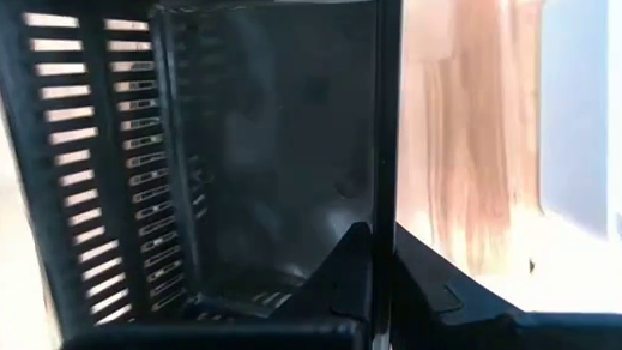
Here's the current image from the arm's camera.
How far into the scene is the point at (481, 278), counting from the camera? Use centimetres. Just the number.
30.0
Estimate the camera's range to the point at (530, 194). Use centimetres. Just the number.
29.5
Range to the point at (36, 347)? Use centimetres. Just the number.
29.3
So how far away from us is the point at (397, 236) in this picture? Use centimetres. Just the number.
9.2
